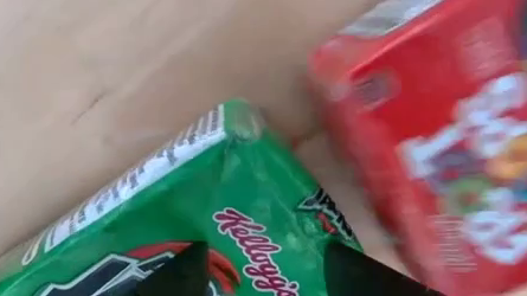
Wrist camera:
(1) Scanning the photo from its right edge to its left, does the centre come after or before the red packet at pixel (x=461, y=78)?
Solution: after
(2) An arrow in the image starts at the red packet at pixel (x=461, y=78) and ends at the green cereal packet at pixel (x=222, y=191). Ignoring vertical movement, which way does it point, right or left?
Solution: left
